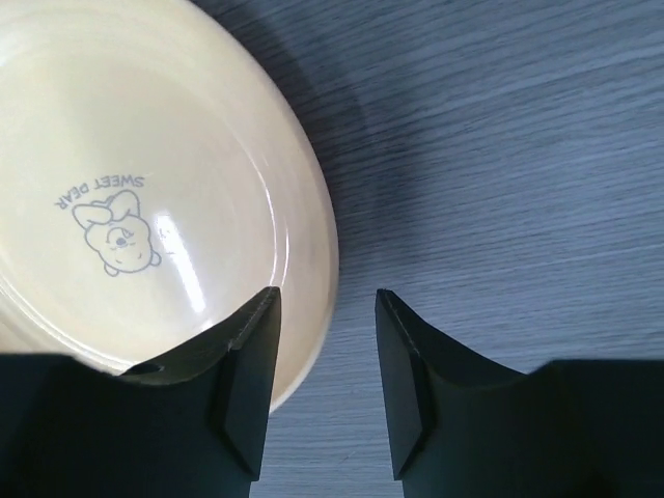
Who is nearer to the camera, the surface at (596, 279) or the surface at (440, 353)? surface at (440, 353)
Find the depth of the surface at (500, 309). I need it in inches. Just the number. 6.6
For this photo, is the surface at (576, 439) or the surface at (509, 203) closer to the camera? surface at (576, 439)
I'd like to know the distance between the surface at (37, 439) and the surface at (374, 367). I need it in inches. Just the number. 6.7
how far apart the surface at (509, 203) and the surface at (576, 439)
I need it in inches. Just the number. 5.1
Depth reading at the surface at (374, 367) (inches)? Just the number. 7.7
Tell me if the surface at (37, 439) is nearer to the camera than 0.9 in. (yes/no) No
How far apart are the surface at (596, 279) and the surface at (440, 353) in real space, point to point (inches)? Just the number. 4.0
